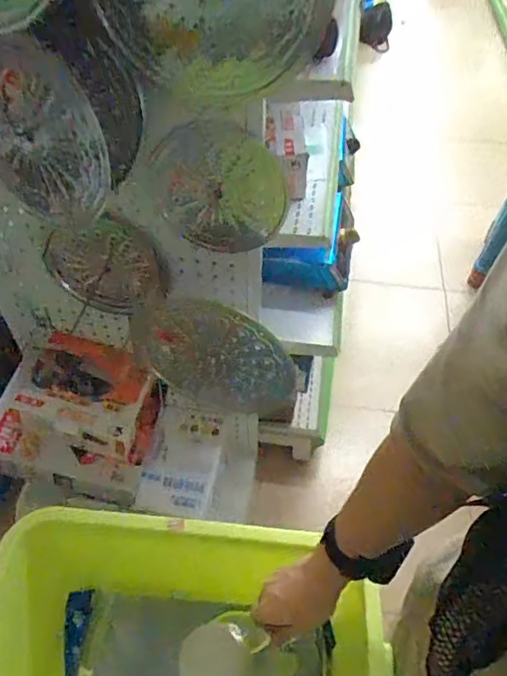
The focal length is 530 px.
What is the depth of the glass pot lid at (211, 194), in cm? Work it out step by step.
Endpoints: (154, 191), (288, 191)
Physical span ≈ 21.8 cm
Apparent span = 288 - 154 = 134 px
Distance = focal length · physical span / apparent span = 530 · 21.8 / 134 = 86.2 cm
